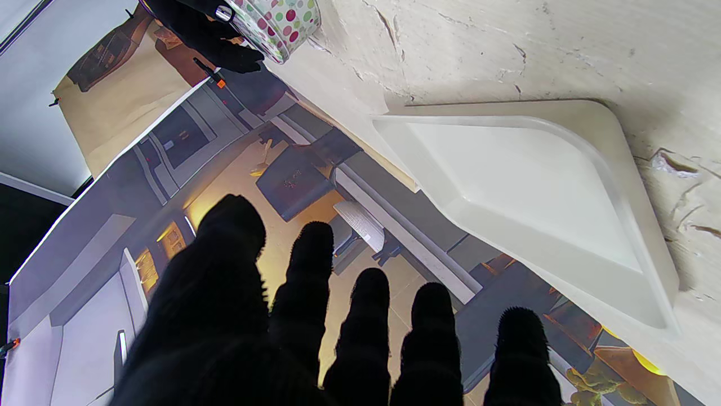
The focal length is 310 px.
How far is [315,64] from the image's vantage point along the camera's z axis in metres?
0.576

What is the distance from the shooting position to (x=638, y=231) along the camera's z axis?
0.172 m

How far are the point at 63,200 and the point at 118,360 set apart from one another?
3.126m

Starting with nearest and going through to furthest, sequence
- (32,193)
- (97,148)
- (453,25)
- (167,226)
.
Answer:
1. (453,25)
2. (167,226)
3. (97,148)
4. (32,193)

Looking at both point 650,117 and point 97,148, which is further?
point 97,148

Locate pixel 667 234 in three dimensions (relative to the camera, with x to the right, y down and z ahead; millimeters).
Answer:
(221, 17, 209)

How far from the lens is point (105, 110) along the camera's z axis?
7.719 feet

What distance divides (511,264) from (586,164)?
1.128ft

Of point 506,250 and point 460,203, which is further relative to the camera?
point 460,203

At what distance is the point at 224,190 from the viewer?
820 mm

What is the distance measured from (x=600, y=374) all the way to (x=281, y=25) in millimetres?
613

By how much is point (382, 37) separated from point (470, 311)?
41.7 centimetres

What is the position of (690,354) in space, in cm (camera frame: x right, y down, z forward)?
(35.5, 15.0, 31.0)

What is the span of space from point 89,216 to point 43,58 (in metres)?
2.382

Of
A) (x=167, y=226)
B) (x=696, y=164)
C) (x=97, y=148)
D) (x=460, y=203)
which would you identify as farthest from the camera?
(x=97, y=148)

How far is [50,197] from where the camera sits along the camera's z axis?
2845 millimetres

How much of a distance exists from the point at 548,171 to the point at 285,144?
26.22 inches

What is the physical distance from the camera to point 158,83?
2260mm

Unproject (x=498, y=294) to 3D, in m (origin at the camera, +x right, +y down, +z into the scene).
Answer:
(0.243, 0.138, 0.494)

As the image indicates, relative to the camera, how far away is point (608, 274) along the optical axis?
265 mm

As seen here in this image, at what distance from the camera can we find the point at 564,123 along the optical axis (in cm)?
15.5

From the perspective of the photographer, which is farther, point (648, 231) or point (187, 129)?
point (187, 129)

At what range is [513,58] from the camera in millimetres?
201
